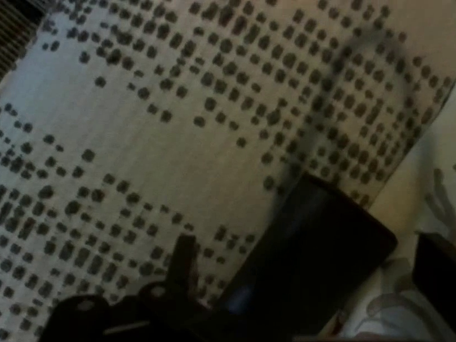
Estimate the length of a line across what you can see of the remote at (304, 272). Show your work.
True size: about 4.4 cm
Endpoints: (259, 240), (343, 300)
Size in pixels = sqrt((343 - 259)^2 + (300 - 240)^2) = 103 px
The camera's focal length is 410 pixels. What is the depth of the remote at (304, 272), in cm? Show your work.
Depth = focal length * true size / size in pixels = 410 * 4.4 / 103 = 17.5 cm
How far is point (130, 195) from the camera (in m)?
0.175
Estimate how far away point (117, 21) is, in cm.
18.1
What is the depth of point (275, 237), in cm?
17.6
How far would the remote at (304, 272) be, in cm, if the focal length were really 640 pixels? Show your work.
Depth = focal length * true size / size in pixels = 640 * 4.4 / 103 = 27.3 cm
